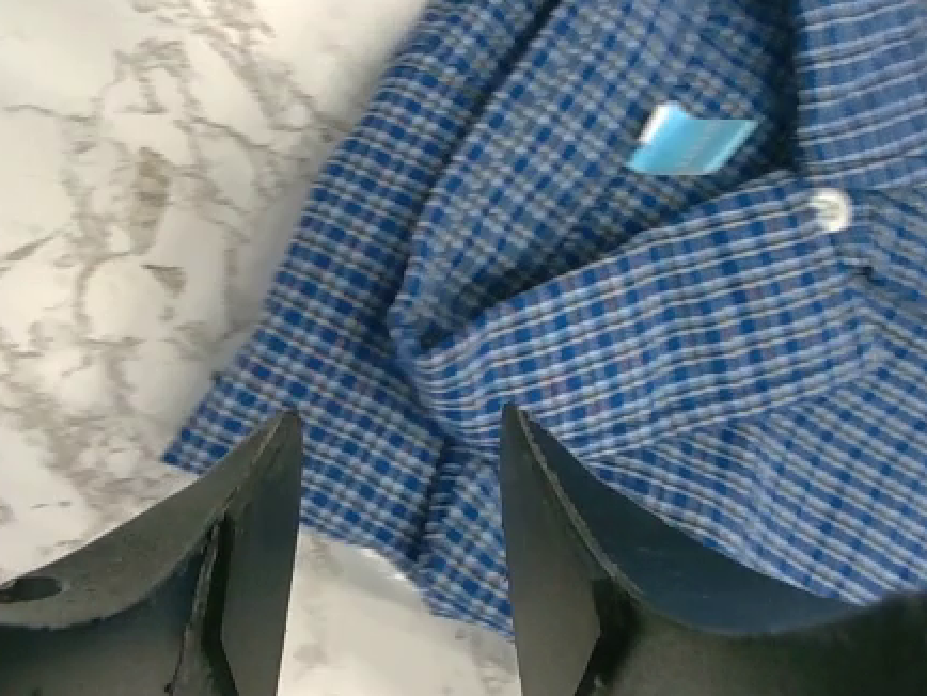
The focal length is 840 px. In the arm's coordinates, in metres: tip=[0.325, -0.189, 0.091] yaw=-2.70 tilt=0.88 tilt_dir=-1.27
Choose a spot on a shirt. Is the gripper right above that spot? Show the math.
Shirt: at (802, 346)
Going straight down, the gripper lands at: (366, 405)
Gap right in the image ~ 0.103 m
Gap up in the image ~ 0.014 m
Image right, in the arm's axes = (cos(yaw), sin(yaw)) = (cos(-2.70), sin(-2.70)) = (-0.904, -0.427)
Image up, in the arm's axes = (-sin(yaw), cos(yaw)) = (0.427, -0.904)
Move = gap right * image right + gap up * image up = 0.103 * (-0.904, -0.427) + 0.014 * (0.427, -0.904) = (-0.087, -0.057) m
Target = tip + move = (0.325, -0.189) + (-0.087, -0.057) = (0.238, -0.246) m
Distance to move = sqrt((-0.087)**2 + (-0.057)**2) = 0.104 m
Lined up (within 0.02 m)? 0.104 >= 0.02, so no
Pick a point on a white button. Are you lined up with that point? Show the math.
White button: at (829, 206)
Going straight down, the gripper lands at: (366, 405)
Gap right in the image ~ 0.113 m
Gap up in the image ~ 0.048 m
Image right, in the arm's axes = (cos(yaw), sin(yaw)) = (cos(-2.70), sin(-2.70)) = (-0.904, -0.427)
Image up, in the arm's axes = (-sin(yaw), cos(yaw)) = (0.427, -0.904)
Move = gap right * image right + gap up * image up = 0.113 * (-0.904, -0.427) + 0.048 * (0.427, -0.904) = (-0.082, -0.092) m
Target = tip + move = (0.325, -0.189) + (-0.082, -0.092) = (0.243, -0.281) m
Distance to move = sqrt((-0.082)**2 + (-0.092)**2) = 0.123 m
Lined up (within 0.02 m)? 0.123 >= 0.02, so no
